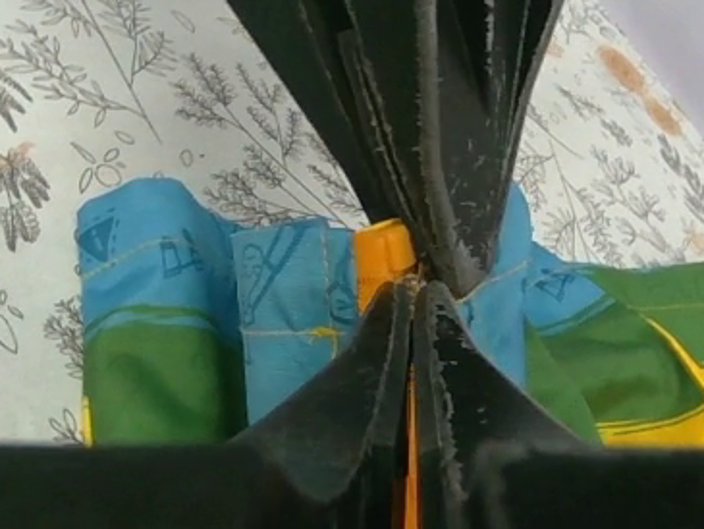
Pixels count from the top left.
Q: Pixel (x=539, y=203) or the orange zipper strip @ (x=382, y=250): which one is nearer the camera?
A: orange zipper strip @ (x=382, y=250)
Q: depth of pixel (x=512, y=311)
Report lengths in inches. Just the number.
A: 7.0
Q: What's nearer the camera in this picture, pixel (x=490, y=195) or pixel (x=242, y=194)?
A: pixel (x=490, y=195)
